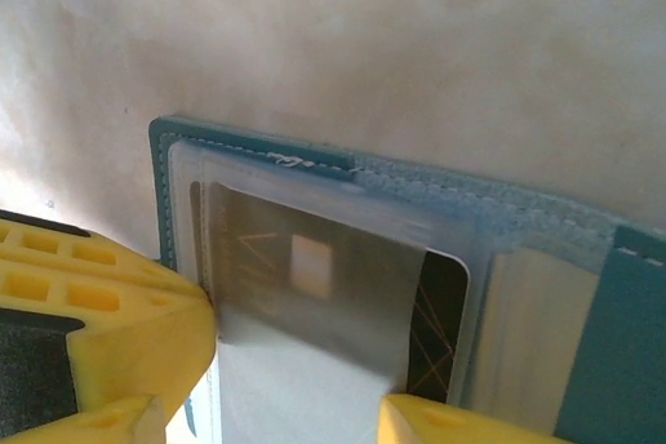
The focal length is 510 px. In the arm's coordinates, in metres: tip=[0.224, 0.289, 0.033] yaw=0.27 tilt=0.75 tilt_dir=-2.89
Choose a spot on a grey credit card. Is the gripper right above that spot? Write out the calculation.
Grey credit card: at (350, 336)
Going straight down, the gripper lands at: (337, 365)
Offset right in the image: about 0.002 m
Offset up in the image: about 0.009 m
Image right, in the arm's axes = (cos(yaw), sin(yaw)) = (cos(0.27), sin(0.27)) = (0.964, 0.267)
Image up, in the arm's axes = (-sin(yaw), cos(yaw)) = (-0.267, 0.964)
Move = offset right * image right + offset up * image up = 0.002 * (0.964, 0.267) + 0.009 * (-0.267, 0.964) = (0.000, 0.009) m
New position = tip + move = (0.224, 0.289) + (0.000, 0.009) = (0.224, 0.298) m
Distance to move = sqrt(0.000^2 + 0.009^2) = 0.009 m
Lined up (within 0.02 m)? 0.009 < 0.02, so yes
